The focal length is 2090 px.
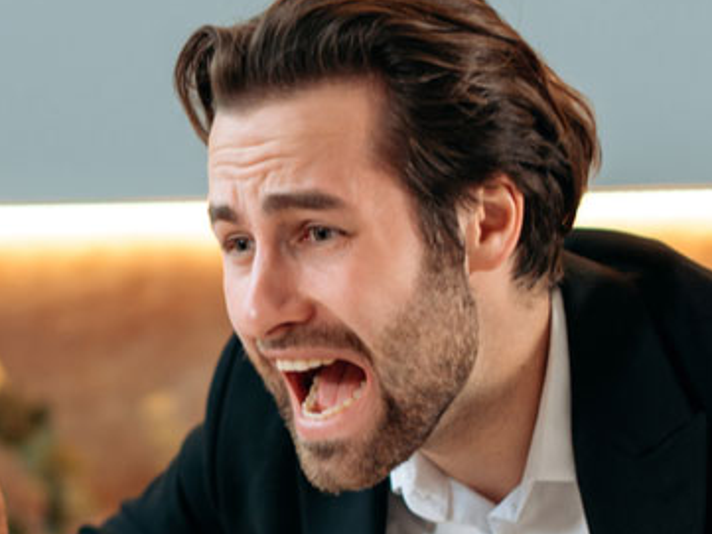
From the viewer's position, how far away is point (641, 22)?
8.53ft

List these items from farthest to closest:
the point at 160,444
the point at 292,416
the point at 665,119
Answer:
1. the point at 160,444
2. the point at 665,119
3. the point at 292,416

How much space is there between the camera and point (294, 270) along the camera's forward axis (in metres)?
1.50

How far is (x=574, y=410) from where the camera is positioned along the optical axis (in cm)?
148

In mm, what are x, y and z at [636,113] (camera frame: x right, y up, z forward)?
(343, 188, 2604)

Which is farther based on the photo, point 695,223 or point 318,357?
point 695,223

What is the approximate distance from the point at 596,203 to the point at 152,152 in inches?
23.5

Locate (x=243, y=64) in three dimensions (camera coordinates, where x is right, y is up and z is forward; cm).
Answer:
(-8, 15, 156)

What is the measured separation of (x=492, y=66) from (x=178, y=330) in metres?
1.64

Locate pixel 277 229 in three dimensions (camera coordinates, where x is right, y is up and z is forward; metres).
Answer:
(-0.06, 0.03, 1.49)

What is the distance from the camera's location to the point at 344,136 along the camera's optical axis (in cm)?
153

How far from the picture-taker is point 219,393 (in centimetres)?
165

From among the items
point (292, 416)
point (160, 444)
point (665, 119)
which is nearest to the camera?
point (292, 416)

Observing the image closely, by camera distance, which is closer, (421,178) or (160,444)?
(421,178)

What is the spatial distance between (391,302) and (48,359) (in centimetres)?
182

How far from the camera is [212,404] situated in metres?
1.65

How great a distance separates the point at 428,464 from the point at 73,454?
156 centimetres

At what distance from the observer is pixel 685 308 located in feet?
5.13

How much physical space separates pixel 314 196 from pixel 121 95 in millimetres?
1397

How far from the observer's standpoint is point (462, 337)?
1.53 m

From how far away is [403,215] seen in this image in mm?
1538

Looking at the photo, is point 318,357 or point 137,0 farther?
point 137,0
